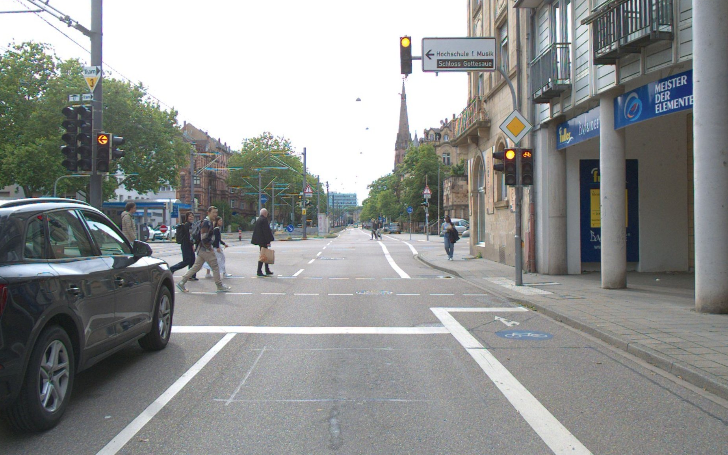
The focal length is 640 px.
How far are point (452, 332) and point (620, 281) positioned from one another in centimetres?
629

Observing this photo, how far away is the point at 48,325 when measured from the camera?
447 cm

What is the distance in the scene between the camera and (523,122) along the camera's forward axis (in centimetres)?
1491

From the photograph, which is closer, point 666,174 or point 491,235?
point 666,174

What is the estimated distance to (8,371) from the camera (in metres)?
4.02

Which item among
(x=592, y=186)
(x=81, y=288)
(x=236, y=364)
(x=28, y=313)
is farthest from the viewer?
(x=592, y=186)

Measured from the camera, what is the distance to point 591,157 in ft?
56.2

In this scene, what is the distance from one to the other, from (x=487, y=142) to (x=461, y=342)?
16.3m

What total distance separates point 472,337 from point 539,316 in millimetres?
2182

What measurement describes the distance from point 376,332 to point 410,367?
2059 mm

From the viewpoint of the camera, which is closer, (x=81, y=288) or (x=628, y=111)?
(x=81, y=288)

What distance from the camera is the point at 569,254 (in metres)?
17.1

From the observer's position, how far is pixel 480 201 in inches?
1021

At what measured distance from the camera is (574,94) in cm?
1472

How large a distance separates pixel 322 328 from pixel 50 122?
72.8m

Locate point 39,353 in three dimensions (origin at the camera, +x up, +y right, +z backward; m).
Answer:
(-0.81, -2.18, -4.31)

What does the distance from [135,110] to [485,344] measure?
75.2 metres

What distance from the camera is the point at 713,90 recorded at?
956 cm

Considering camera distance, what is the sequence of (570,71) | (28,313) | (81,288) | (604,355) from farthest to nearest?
(570,71) → (604,355) → (81,288) → (28,313)

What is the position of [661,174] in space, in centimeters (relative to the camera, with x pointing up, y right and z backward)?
(137, 804, -1714)

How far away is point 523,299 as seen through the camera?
11724mm

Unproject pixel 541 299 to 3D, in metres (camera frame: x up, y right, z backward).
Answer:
(-1.22, 3.18, -11.39)

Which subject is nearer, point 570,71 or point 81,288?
point 81,288
